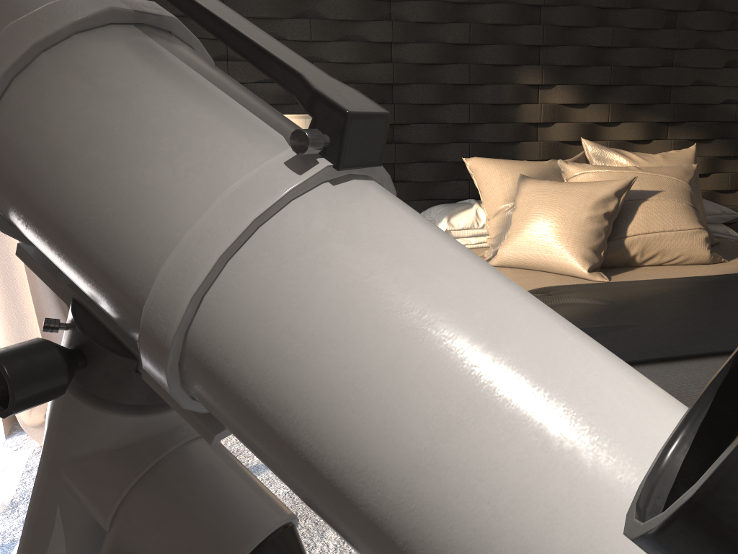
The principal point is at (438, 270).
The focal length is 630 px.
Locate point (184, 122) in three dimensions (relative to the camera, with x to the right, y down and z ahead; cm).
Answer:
(-8, -5, 20)

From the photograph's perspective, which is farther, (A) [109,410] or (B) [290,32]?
(B) [290,32]

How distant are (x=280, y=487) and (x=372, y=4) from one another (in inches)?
89.5

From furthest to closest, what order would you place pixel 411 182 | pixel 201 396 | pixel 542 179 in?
pixel 411 182
pixel 542 179
pixel 201 396

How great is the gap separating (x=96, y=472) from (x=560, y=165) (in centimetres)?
272

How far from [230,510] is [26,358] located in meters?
0.10

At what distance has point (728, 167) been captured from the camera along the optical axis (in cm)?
379

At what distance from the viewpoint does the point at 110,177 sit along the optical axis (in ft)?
0.64

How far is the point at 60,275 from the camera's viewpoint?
265 millimetres

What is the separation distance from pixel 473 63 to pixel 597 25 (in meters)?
0.71

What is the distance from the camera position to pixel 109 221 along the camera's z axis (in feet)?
0.63

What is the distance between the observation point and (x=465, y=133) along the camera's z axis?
11.1 feet

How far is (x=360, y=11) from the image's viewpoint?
3098 millimetres

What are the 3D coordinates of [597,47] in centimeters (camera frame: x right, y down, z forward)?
(86, -121, 343)

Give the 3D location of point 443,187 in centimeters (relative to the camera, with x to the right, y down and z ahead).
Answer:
(3, -45, 341)

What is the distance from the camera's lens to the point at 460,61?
330 centimetres

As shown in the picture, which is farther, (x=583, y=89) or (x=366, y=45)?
(x=583, y=89)

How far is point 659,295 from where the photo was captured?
213cm

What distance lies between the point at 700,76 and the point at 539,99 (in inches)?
38.6

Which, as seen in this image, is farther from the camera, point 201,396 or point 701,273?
point 701,273

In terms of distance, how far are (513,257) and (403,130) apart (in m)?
1.12

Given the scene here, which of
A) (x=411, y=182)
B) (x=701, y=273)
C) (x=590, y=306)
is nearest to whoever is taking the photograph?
(x=590, y=306)

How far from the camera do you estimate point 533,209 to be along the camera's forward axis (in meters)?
2.54
